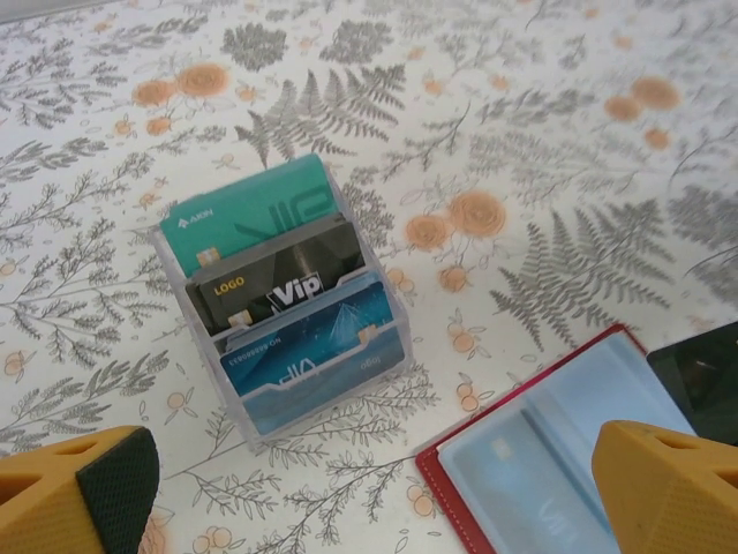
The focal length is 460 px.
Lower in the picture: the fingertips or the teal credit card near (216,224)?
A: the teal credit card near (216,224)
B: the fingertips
B
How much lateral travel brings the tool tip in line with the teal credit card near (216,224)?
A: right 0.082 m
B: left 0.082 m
B
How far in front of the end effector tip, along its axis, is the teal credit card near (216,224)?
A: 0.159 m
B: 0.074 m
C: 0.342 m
A
